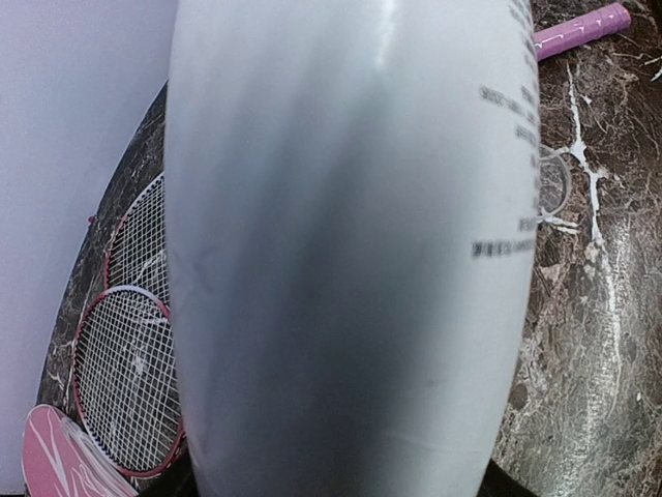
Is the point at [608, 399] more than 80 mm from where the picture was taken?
Yes
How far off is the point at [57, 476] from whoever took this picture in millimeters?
321 mm
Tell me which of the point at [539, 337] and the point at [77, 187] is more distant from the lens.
The point at [77, 187]
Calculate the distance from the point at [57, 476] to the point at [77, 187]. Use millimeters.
433 mm
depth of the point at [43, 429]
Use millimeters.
348 mm
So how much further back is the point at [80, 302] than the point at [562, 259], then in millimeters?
212 mm
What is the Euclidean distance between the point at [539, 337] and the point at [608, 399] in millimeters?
66 mm
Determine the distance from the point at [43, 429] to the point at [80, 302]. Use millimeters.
198 mm
